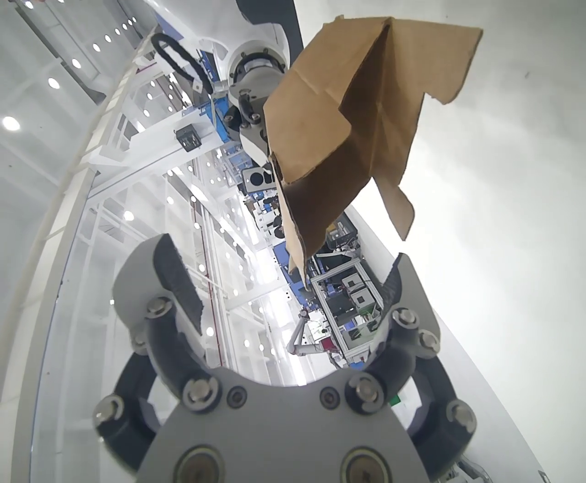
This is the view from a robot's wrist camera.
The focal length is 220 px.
**Which object lies further away from the lens, the carton at pixel (x=320, y=106) or point (x=349, y=232)?**
It would be point (x=349, y=232).

**I'm trying to figure out if point (x=502, y=378) or point (x=336, y=299) is closer to the camera. Which?**
Going with point (x=502, y=378).

**depth from camera for point (x=349, y=307)**
It's 11.2 feet away.

**Of point (x=376, y=247) and point (x=96, y=462), which has the smaller depth?**
That's point (x=376, y=247).

**What is the distance between the camera and point (x=108, y=139)?**
Estimated at 16.2 feet.

